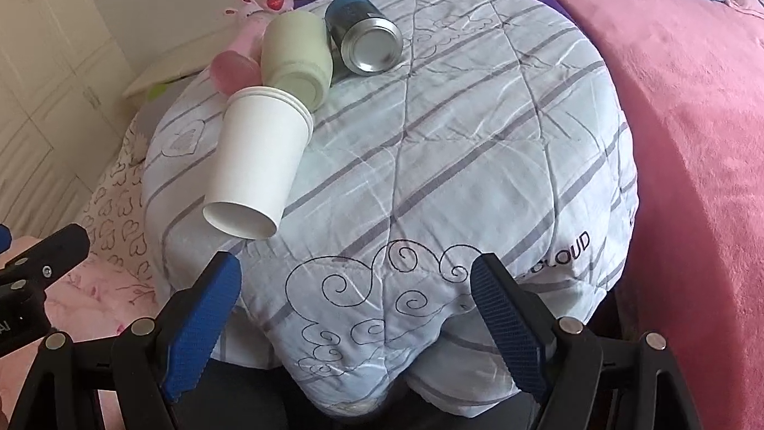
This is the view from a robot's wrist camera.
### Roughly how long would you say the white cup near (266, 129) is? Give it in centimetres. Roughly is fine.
I'd guess 11 centimeters.

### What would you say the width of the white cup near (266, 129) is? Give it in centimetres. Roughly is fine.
It measures about 6 centimeters.

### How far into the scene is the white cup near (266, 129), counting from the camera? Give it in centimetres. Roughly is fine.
I'd say 23 centimeters.

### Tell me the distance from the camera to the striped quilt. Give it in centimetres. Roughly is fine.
That's 23 centimeters.

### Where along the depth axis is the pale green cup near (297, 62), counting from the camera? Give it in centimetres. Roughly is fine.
Looks like 29 centimeters.

